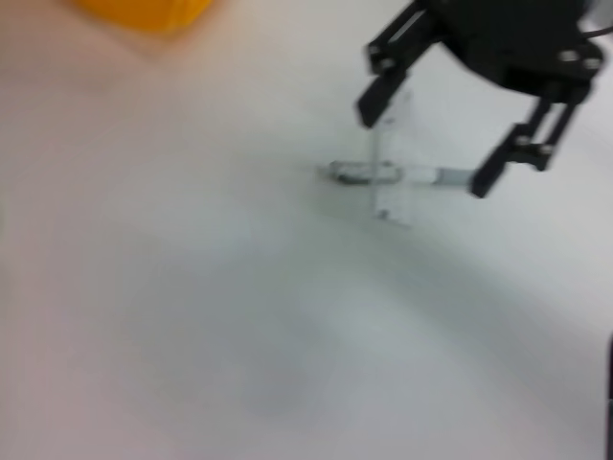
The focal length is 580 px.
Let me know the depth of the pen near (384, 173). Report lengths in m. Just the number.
0.412

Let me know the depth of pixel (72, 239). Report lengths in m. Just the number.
0.304

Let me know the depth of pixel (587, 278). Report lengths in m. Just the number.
0.447

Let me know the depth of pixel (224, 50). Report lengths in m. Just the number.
0.427

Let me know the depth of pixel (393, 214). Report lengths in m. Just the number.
0.403

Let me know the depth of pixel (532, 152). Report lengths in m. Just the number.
0.264

